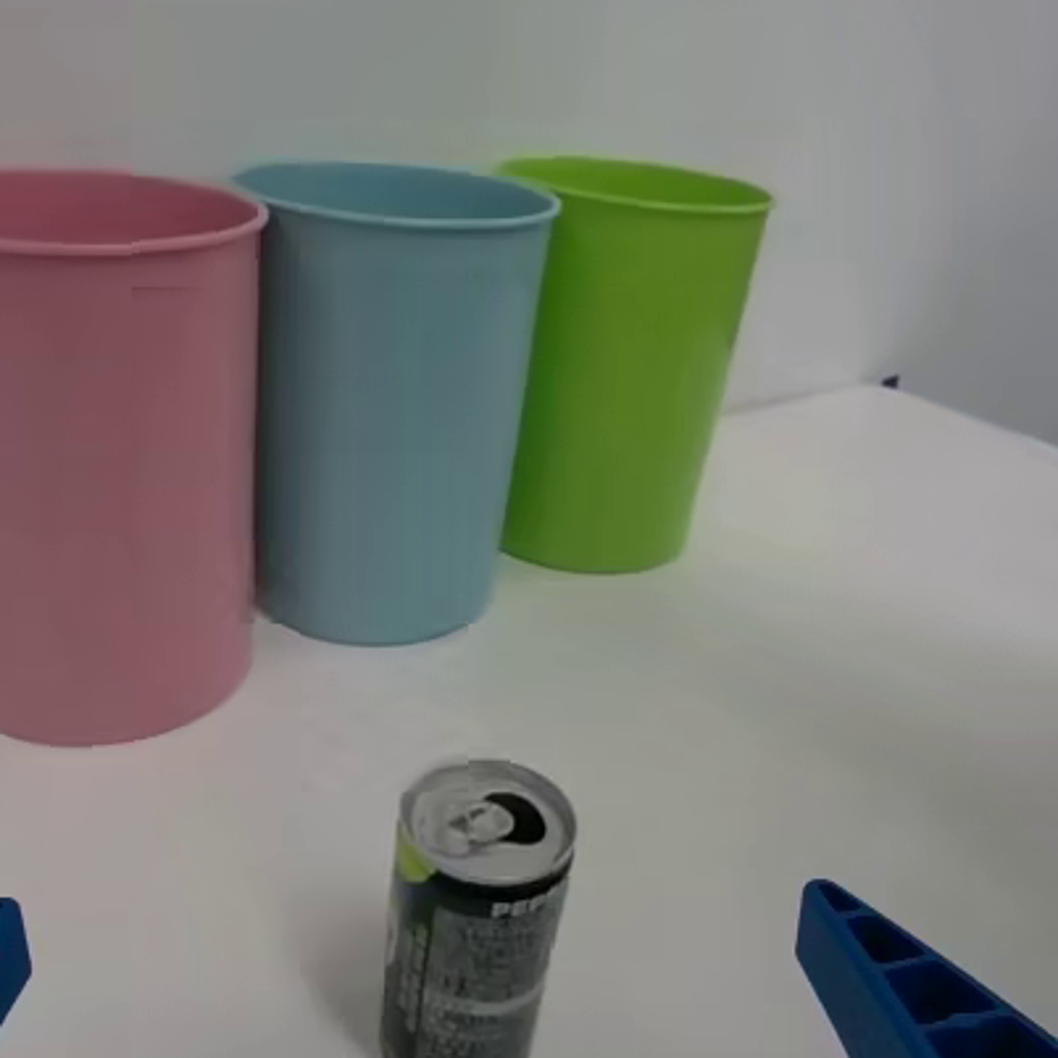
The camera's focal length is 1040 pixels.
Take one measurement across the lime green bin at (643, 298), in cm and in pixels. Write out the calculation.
Physical span ≈ 26.4 cm
Edges: (636, 164), (636, 569)
Apparent span = 569 − 164 = 405 px
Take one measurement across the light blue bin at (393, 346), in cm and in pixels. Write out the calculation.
Physical span ≈ 26.3 cm
Edges: (397, 167), (397, 640)
Apparent span = 640 − 167 = 473 px
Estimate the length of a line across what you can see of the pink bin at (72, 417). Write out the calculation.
Physical span ≈ 26.6 cm
Edges: (55, 172), (55, 743)
Apparent span = 743 − 172 = 571 px
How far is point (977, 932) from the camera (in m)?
0.41
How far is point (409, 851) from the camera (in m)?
0.30
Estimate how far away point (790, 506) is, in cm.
76.3
